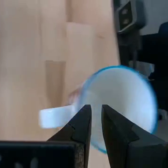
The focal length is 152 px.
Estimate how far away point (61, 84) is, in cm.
23.7
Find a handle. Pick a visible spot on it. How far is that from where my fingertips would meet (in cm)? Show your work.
Where the fingertips would meet: at (98, 111), depth ≈ 11.0 cm
Handle: at (53, 117), depth ≈ 13.6 cm
Forward = object depth − fingertip depth = 13.6 − 11.0 = 2.6 cm
Right of the fingertips ≈ -3.8 cm
Down from the fingertips ≈ 1.0 cm
Total distance = √(forward² + right² + down²) = √(2.6² + (-3.8)² + 1.0²) = 4.7 cm
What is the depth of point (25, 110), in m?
0.21
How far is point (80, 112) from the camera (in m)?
0.09
